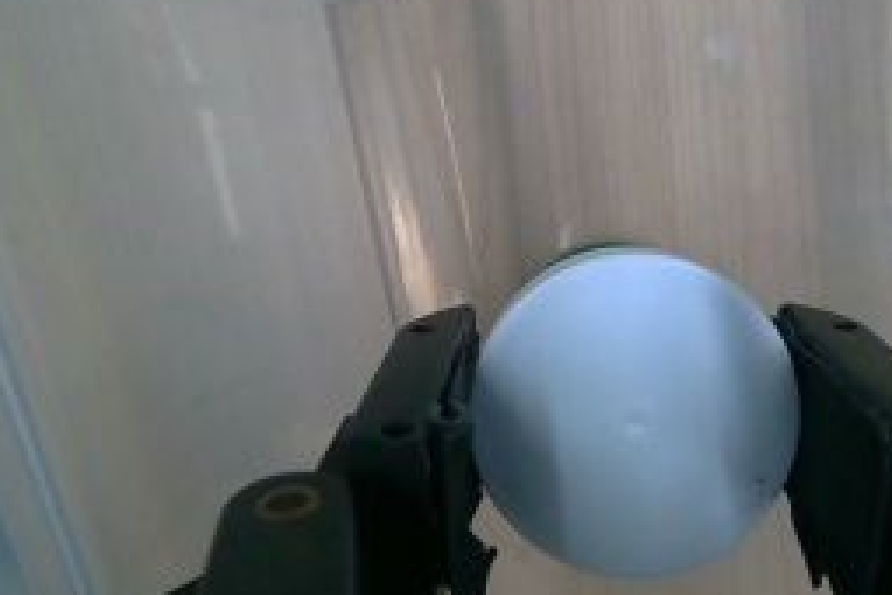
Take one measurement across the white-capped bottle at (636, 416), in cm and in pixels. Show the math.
Physical size ≈ 3.9 cm
Edges: (636, 250), (636, 575)
Apparent size = 575 − 250 = 325 px
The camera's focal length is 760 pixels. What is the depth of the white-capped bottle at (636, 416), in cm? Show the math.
Distance from the camera = focal length × physical size ÷ apparent size = 760 × 3.9 ÷ 325 = 9.1 cm
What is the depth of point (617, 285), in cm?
9.1
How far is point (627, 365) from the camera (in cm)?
9.0
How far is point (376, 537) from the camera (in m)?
0.074
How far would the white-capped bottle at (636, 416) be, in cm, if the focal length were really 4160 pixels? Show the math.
Distance from the camera = focal length × physical size ÷ apparent size = 4160 × 3.9 ÷ 325 = 49.9 cm
